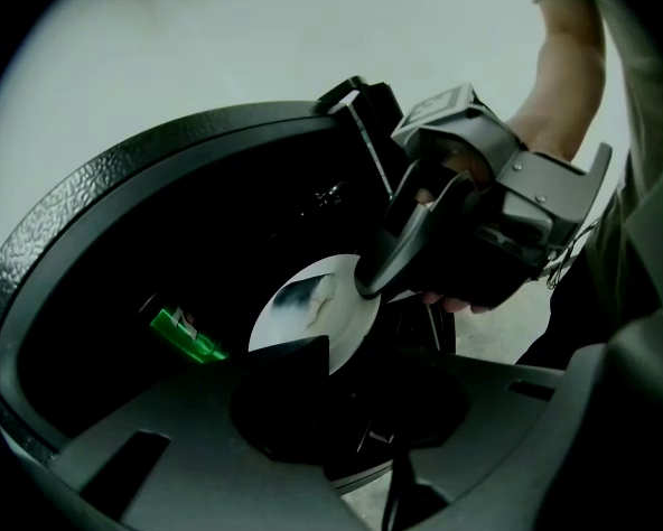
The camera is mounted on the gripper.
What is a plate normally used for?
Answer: Holding or serving food.
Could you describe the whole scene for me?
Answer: A dark round surface with a textured rim holds a white plate with a dark patch on it and a shiny green item. A person's arm reaches in from the upper right with a grey and black hand-held gripper. The floor behind is pale, and parts of the camera's own gripper fill the bottom of the view.
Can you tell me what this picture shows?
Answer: A person's hand works a grey and black gripper device beside a white plate, above a dark round surface.
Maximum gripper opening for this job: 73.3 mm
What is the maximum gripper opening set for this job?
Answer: The maximum gripper opening is set to 73.3 mm.
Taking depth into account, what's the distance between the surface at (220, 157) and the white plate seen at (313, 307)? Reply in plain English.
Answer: Roughly 12.5 cm in a straight line.
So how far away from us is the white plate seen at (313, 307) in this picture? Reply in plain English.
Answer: I'd say 14.5 cm.
